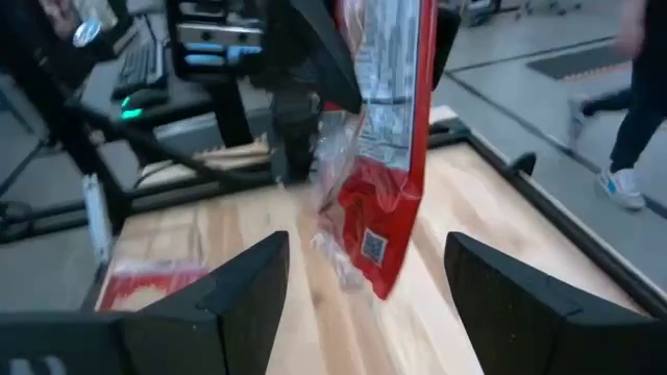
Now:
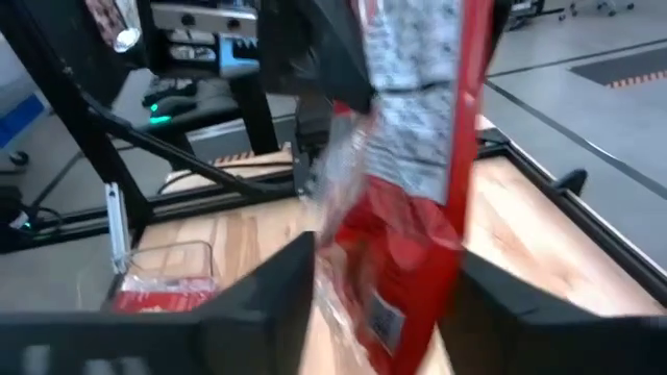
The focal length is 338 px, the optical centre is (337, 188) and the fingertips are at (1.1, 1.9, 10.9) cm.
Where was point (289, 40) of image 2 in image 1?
[288, 50]
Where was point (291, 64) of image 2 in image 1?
[289, 70]
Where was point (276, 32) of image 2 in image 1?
[278, 43]
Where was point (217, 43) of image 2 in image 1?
[225, 51]
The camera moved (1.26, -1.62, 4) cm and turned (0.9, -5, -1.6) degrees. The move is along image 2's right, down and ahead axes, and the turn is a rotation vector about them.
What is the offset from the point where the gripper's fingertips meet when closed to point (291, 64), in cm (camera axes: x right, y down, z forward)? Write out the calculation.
Same point in image 1: (289, 70)
Lens distortion: small
Corrected for the turn = (289, 70) rotated by (-0.9, 5, 1.6) degrees = (322, 76)
Parallax in x = 322 - 291 = 31 px
Pixels from centre = 322 - 337 = -15 px
Depth = (focal length * move right - pixels from centre * move ahead) / parallax = (338 * 1.26 - (-15) * 4) / 31 = (425.88 - (-60)) / 31 = 485.88 / 31 = 15.7 cm
Right of the camera = (x - centre x) * depth / focal length = (291 - 337) * 15.7 / 338 = -2.1 cm
Down from the camera = (y - centre y) * depth / focal length = (64 - 188) * 15.7 / 338 = -5.8 cm
From the fingertips = (right, down, depth) - fingertips = (-2.1, -5.8, 15.7) - (1.1, 1.9, 10.9) = (-3.2, -7.7, 4.8) cm
Would closing now pinch that exact spot? no
